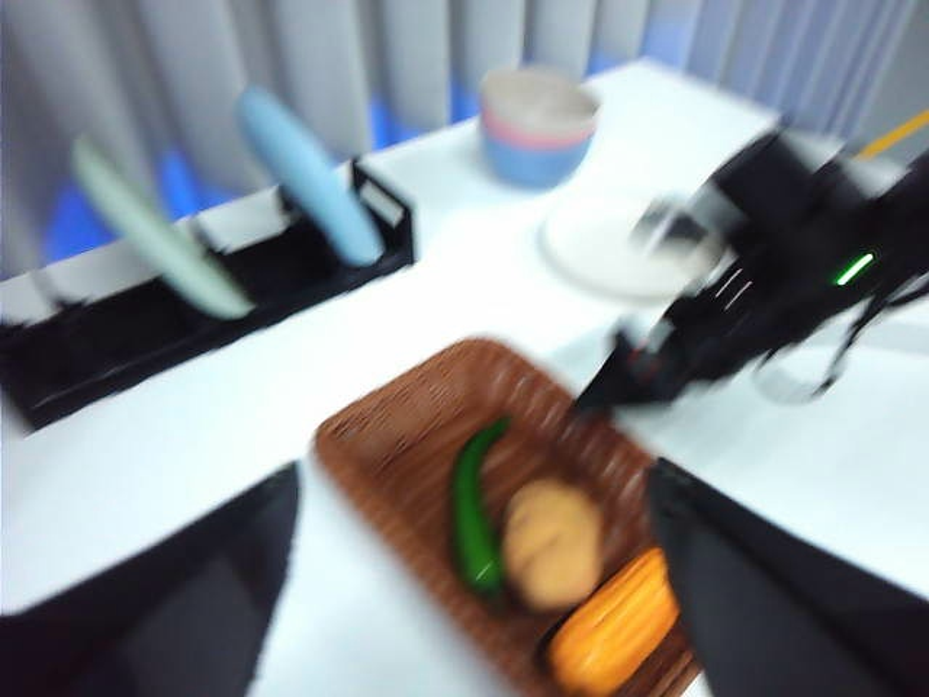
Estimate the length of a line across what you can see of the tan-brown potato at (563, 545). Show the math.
Actual span ~ 7.1 cm
Edge pixels: (501, 545), (603, 545)
Span in pixels = 603 - 501 = 102 px
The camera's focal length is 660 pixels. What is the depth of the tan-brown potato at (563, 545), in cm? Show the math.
Distance = focal length * actual span / span in pixels = 660 * 7.1 / 102 = 45.9 cm
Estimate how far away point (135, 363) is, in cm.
59.2
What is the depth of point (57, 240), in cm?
72.3
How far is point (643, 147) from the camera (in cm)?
96.0
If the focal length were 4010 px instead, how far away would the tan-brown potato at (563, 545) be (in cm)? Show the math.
Distance = focal length * actual span / span in pixels = 4010 * 7.1 / 102 = 279.1 cm
